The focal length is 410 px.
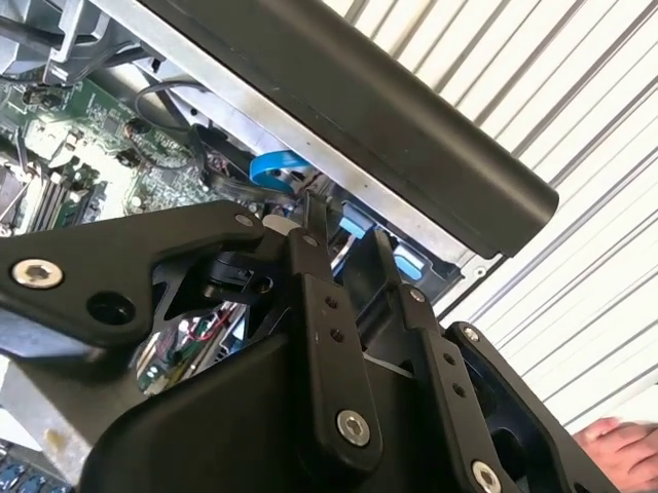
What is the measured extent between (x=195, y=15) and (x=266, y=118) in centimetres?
4.4

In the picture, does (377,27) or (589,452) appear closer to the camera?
(377,27)

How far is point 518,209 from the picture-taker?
16.1cm

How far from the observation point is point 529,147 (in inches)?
12.04

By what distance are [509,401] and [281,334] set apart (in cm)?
6.1

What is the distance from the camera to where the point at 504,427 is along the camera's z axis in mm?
101

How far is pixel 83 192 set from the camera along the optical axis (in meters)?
0.346

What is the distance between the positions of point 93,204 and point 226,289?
0.310 meters

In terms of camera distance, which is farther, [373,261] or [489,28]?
[489,28]

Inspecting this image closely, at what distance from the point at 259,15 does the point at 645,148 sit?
29.6 cm

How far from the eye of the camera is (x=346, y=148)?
159 mm

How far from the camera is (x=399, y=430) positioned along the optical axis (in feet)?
0.259

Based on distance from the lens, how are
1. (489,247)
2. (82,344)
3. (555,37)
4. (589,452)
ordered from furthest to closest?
(589,452) > (555,37) > (489,247) > (82,344)

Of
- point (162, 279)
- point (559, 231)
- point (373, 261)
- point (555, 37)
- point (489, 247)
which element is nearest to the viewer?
point (162, 279)

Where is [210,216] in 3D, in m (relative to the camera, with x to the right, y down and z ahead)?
(-0.031, -0.007, 0.106)

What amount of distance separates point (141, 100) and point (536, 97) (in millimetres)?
303

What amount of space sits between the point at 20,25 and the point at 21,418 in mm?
250

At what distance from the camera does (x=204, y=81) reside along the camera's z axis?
0.157 m

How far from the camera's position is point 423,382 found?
0.090 metres

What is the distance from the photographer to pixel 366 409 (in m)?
0.070

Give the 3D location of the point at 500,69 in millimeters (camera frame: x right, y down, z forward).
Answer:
(122, -124, 286)

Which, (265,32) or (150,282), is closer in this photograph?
(150,282)

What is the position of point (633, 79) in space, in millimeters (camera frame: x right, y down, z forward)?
(210, -113, 276)
